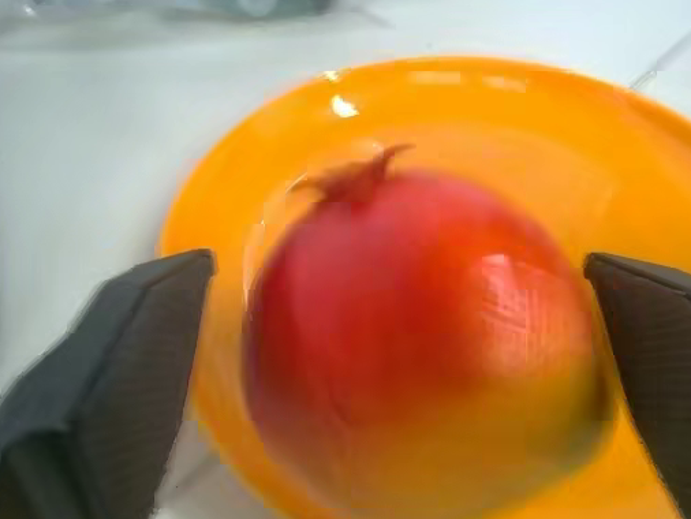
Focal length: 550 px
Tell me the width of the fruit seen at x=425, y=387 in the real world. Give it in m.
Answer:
0.061
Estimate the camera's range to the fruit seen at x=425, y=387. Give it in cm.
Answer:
7.8
